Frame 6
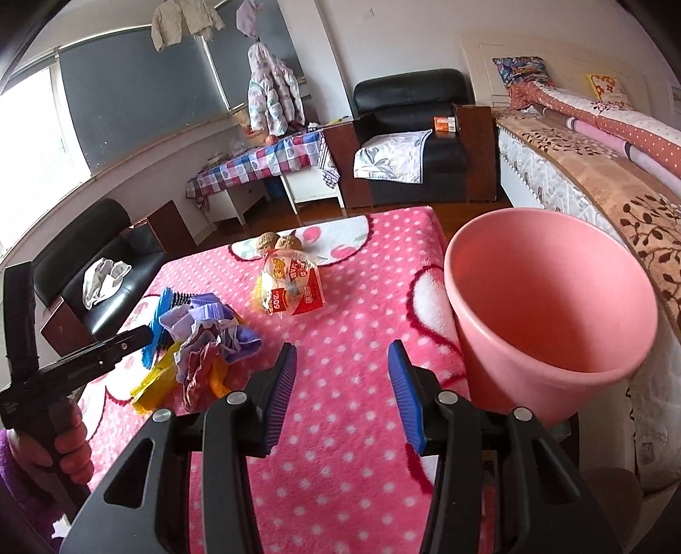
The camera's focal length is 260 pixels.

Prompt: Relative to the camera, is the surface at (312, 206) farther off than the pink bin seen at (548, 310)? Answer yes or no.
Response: Yes.

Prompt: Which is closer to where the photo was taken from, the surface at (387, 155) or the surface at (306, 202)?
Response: surface at (387, 155)

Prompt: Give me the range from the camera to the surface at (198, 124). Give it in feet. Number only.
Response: 5.8

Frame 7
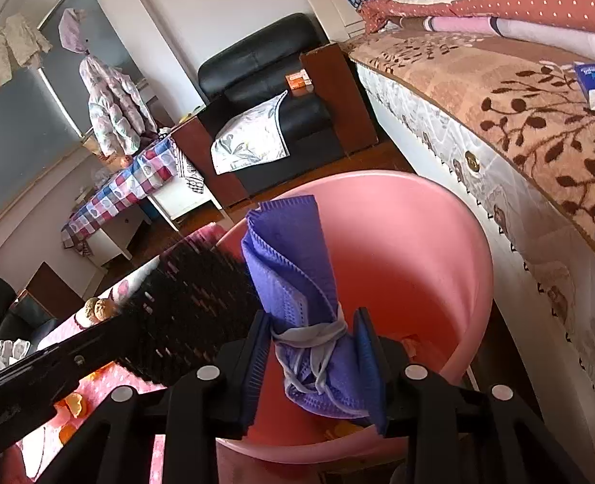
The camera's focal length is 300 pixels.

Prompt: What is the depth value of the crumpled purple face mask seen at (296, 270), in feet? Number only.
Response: 0.4

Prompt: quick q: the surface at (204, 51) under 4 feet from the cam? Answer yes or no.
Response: No.

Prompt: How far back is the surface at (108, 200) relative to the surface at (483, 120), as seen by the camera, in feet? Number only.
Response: 4.2

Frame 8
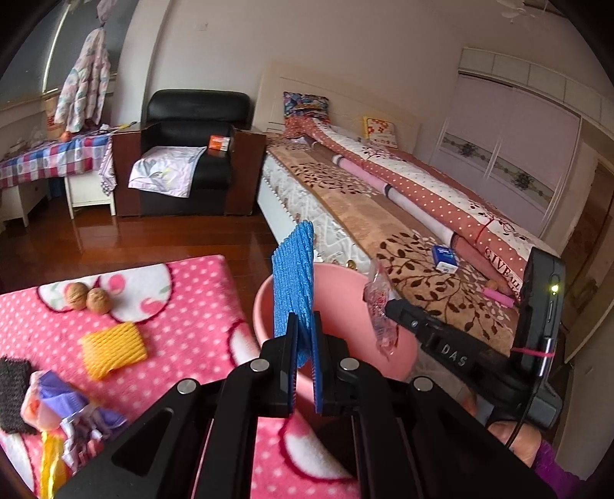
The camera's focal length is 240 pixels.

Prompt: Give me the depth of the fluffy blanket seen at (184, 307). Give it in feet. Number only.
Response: 0.9

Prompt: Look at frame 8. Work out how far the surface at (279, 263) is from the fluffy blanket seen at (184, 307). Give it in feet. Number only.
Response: 0.6

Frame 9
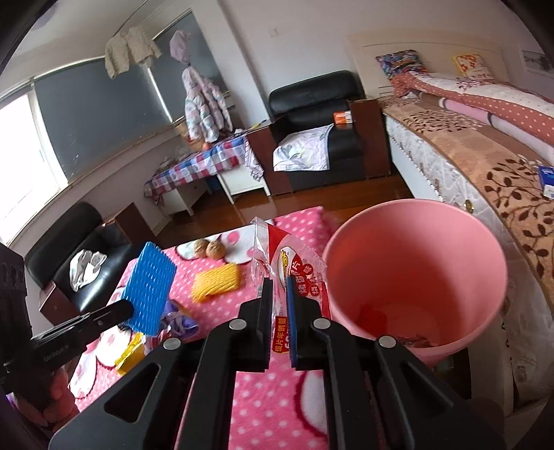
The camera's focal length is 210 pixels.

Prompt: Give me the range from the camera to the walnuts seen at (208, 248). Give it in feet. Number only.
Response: 1.2

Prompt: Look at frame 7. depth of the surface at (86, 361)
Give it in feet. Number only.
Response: 0.3

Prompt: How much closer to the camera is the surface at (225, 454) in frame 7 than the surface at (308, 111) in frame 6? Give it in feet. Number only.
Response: 5.3

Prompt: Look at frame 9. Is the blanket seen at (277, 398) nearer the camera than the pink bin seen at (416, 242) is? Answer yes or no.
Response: Yes.

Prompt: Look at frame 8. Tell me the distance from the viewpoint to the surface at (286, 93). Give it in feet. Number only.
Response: 5.0

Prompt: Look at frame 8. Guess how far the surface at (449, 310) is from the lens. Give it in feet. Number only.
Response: 1.3

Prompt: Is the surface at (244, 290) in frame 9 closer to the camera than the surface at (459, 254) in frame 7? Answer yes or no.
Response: No.

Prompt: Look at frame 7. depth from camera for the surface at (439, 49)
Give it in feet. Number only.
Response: 1.7

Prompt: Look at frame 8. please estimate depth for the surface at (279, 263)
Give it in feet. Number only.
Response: 0.5

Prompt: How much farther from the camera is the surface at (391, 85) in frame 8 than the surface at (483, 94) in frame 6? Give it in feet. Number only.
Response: 1.7

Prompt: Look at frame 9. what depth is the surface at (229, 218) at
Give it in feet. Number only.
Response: 5.5

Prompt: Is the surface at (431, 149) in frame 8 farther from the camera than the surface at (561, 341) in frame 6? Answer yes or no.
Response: Yes.

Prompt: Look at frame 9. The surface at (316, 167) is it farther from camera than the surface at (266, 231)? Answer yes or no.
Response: Yes.

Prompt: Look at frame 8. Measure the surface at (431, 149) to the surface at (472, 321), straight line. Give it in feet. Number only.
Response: 9.4

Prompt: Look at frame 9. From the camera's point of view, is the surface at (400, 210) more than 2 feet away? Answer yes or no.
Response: No.

